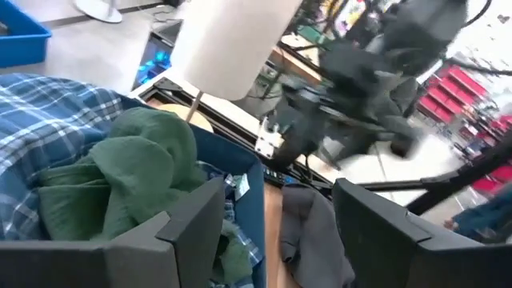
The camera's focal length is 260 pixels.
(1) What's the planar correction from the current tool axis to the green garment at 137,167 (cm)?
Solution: left 13.5 cm / down 5.6 cm
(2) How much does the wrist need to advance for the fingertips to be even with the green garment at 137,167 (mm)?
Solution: 145 mm
